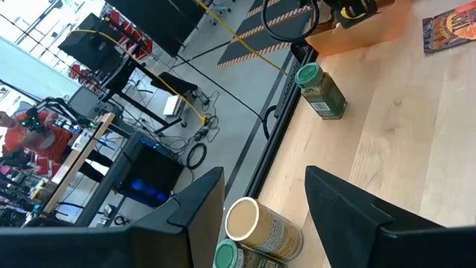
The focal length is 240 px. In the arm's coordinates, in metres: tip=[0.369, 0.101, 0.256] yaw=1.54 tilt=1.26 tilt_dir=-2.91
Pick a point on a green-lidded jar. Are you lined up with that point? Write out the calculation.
Green-lidded jar: at (321, 93)
Spot straight below the gripper: below the image
Offset right in the image: about 0.016 m
Offset up in the image: about 0.271 m
Image right, in the arm's axes = (cos(yaw), sin(yaw)) = (cos(1.54), sin(1.54)) = (0.031, 1.000)
Image up, in the arm's axes = (-sin(yaw), cos(yaw)) = (-1.000, 0.031)
Move = offset right * image right + offset up * image up = 0.016 * (0.031, 1.000) + 0.271 * (-1.000, 0.031) = (-0.271, 0.024) m
New position = tip + move = (0.369, 0.101) + (-0.271, 0.024) = (0.098, 0.125) m
Length of the move = sqrt((-0.271)^2 + 0.024^2) = 0.272 m
Lined up (within 0.02 m)? 0.272 >= 0.02, so no
